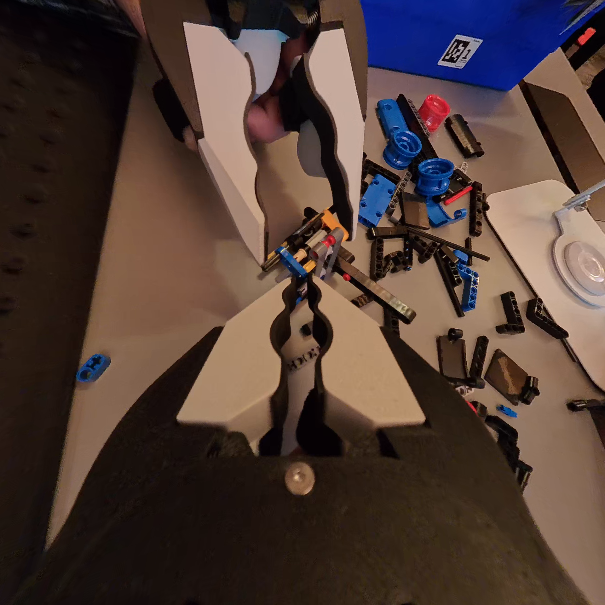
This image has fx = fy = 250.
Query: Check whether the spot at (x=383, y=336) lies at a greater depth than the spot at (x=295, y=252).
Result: No.
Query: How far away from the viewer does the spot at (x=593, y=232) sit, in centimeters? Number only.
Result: 30.3
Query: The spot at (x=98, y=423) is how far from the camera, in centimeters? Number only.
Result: 13.5
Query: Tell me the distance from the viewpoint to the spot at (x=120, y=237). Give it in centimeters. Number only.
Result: 16.9
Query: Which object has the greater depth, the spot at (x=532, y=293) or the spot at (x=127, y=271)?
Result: spot at (x=532, y=293)
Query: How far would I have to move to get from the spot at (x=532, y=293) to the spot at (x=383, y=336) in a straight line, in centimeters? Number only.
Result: 25.6
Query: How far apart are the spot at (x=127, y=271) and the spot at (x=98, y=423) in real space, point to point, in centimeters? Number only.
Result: 9.0
